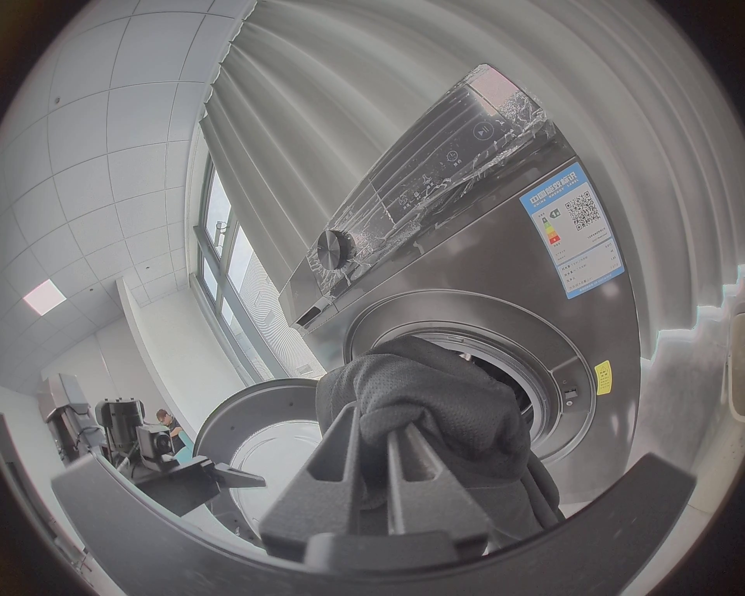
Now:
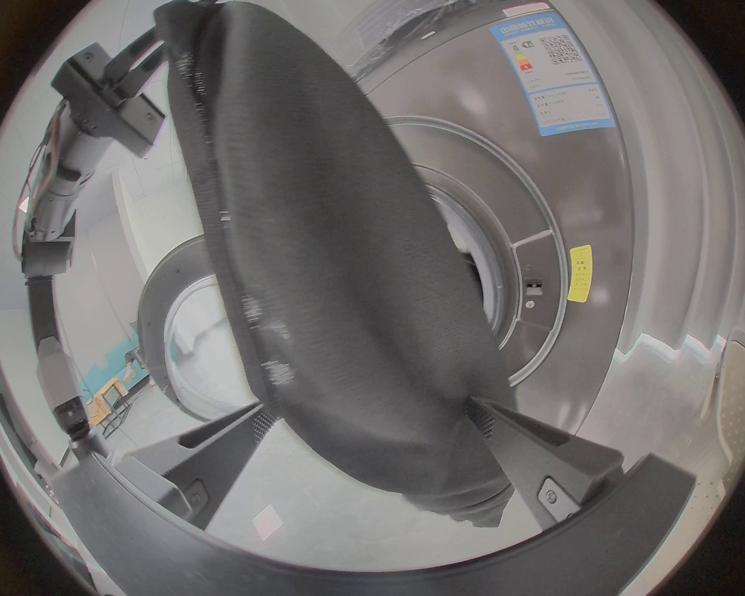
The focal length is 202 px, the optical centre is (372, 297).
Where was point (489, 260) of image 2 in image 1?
[533, 385]
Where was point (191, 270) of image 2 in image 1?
[246, 427]
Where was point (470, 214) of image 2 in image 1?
[514, 357]
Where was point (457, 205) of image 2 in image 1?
[502, 352]
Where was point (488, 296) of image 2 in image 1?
[536, 406]
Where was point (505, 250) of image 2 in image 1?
[544, 375]
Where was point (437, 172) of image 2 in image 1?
[482, 329]
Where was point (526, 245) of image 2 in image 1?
[560, 369]
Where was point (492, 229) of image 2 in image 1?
[532, 363]
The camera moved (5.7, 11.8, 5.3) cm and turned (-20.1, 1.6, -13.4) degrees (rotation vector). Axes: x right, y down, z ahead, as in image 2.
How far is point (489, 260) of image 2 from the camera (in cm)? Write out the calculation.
Match in image 1: (533, 385)
Lens distortion: too large to triangulate
Depth by eye ≈ 19.3 cm
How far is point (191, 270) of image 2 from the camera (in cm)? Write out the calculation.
Match in image 1: (246, 427)
Lens distortion: too large to triangulate
Depth by eye ≈ 30.2 cm
